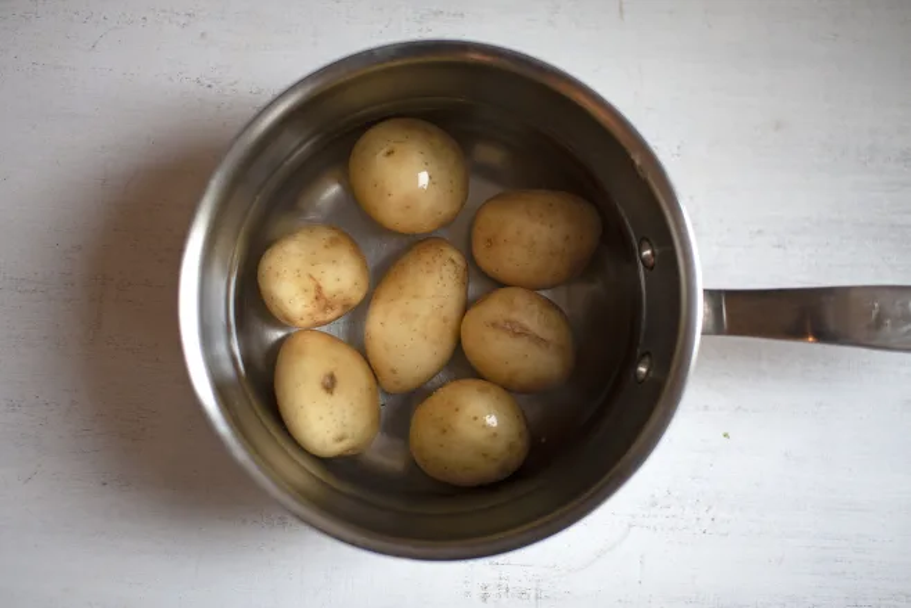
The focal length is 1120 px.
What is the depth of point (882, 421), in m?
0.45
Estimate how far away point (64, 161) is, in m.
0.45
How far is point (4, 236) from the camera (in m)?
0.45
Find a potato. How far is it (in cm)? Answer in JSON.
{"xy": [417, 315], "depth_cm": 42.8}
